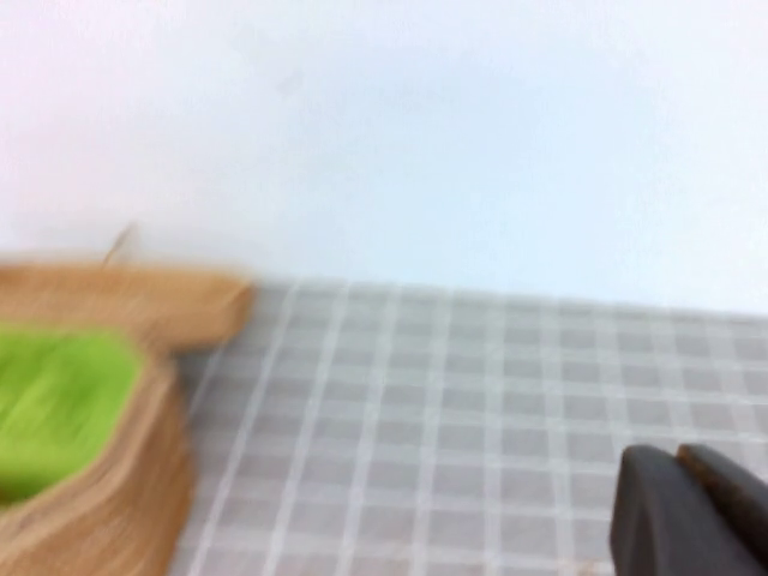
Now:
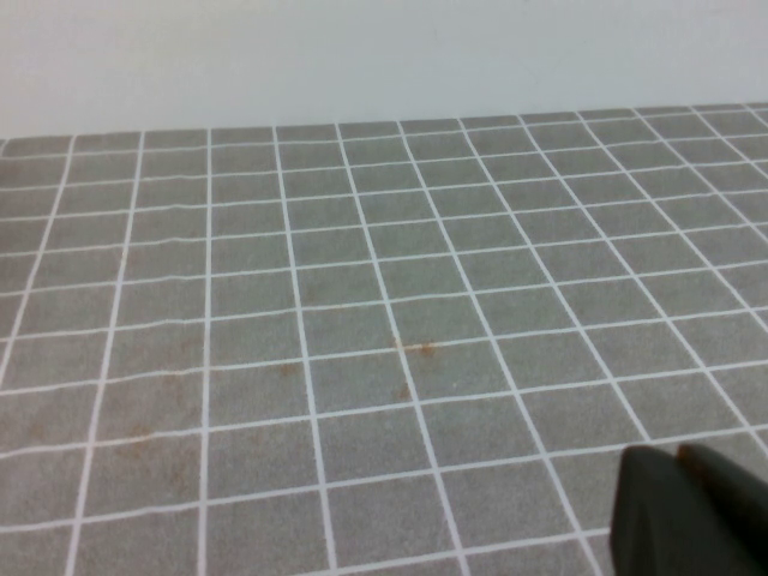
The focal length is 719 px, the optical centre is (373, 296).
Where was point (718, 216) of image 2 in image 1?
out of view
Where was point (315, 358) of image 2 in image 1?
[497, 563]
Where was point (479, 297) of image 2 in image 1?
hidden
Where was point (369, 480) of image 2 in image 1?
out of view
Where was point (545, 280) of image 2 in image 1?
hidden
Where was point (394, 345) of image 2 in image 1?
[559, 559]
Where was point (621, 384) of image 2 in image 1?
out of view
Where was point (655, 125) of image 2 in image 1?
out of view
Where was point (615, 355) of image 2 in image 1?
out of view
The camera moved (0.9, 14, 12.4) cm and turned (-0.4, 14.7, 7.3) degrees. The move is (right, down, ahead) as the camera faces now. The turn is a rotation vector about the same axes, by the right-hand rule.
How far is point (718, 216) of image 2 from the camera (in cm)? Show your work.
In image 1: out of view, so can't triangulate
Estimated depth ≈ 51.3 cm
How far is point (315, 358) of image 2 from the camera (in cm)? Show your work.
In image 1: (497, 563)
Lens distortion: small
Corrected for the turn = (497, 563) rotated by (0.4, -14.7, -7.3) degrees = (344, 547)
Disparity in y = 547 − 358 = 189 px
Pixels from centre = 547 − 296 = 251 px
Depth = (focal length × move down − pixels from centre × move ahead) / disparity = (719 × 14 − 251 × 12.4) / 189 = (10066 − 3112.4) / 189 = 6953.6 / 189 = 36.8 cm
